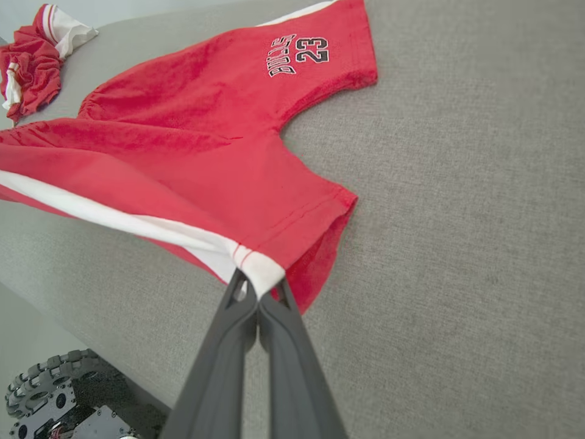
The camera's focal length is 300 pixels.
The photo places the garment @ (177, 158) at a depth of 26.4 centimetres.
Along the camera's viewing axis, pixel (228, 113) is 28.4 centimetres out.
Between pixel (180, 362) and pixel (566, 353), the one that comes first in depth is pixel (566, 353).
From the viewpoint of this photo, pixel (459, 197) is 20.9 centimetres away.
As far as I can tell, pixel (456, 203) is 20.8 centimetres from the camera.
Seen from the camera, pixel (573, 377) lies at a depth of 16.2 centimetres.
